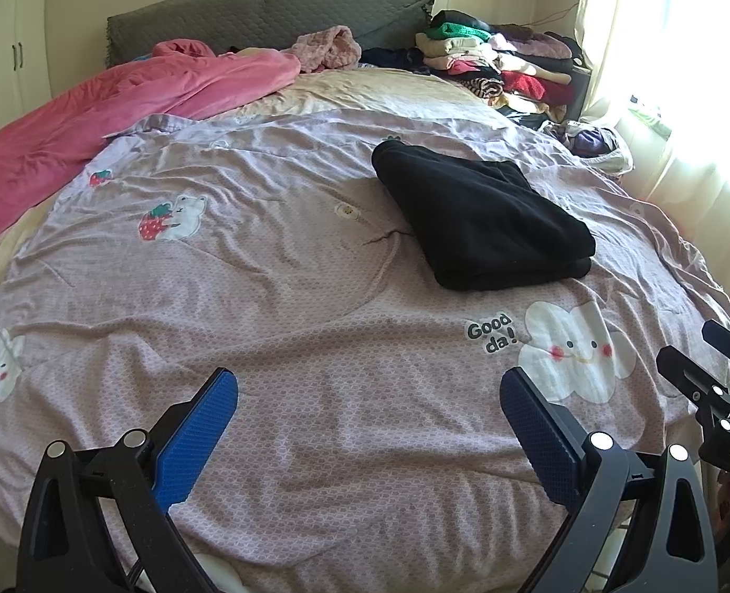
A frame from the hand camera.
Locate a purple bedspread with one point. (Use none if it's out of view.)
(273, 285)
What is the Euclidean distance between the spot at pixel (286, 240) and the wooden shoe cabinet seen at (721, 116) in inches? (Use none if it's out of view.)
none
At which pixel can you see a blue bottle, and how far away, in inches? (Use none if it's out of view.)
none
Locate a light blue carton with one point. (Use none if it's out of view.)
none
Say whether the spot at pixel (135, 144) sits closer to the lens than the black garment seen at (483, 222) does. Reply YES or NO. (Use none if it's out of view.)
NO
